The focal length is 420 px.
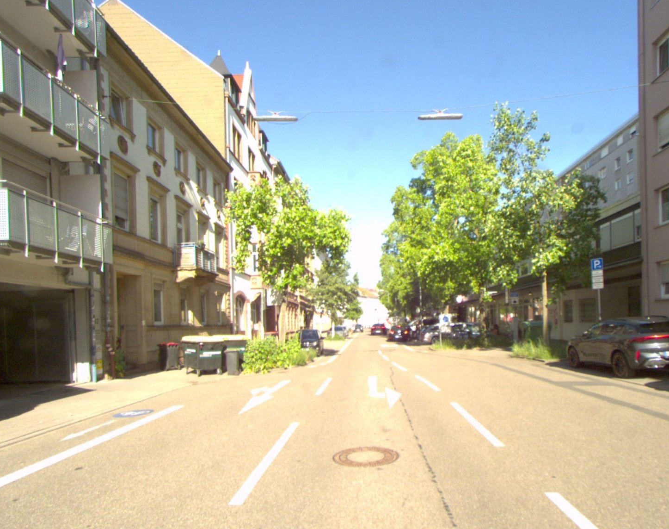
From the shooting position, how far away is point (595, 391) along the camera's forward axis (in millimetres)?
9120

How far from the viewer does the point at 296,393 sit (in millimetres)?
10535

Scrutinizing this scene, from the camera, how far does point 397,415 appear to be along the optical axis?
719 centimetres

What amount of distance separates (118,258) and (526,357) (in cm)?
1581

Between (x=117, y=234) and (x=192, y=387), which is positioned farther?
(x=117, y=234)

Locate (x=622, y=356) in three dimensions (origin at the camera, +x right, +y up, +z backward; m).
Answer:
(7.50, -2.36, -10.16)

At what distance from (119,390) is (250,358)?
4.40 metres

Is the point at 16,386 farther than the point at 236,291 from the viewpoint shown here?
No

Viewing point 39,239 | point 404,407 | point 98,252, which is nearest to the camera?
point 404,407

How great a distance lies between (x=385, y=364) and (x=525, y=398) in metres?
8.46

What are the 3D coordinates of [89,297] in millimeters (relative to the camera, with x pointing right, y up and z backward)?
(-7111, -1051, -12883)

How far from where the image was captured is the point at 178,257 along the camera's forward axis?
725 inches

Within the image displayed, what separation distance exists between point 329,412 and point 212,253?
16.9 meters

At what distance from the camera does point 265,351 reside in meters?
15.7

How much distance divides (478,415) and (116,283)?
13.4m

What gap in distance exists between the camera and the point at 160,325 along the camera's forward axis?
17309 mm

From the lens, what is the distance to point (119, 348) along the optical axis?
44.4ft

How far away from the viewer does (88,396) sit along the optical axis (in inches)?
429

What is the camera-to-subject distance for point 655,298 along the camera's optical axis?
15190 millimetres

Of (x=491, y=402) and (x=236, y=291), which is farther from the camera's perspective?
(x=236, y=291)

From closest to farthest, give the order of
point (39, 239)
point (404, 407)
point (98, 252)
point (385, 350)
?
point (404, 407), point (39, 239), point (98, 252), point (385, 350)

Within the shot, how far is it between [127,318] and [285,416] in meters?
10.1

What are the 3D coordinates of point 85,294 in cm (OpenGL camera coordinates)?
(-717, -96, -1281)
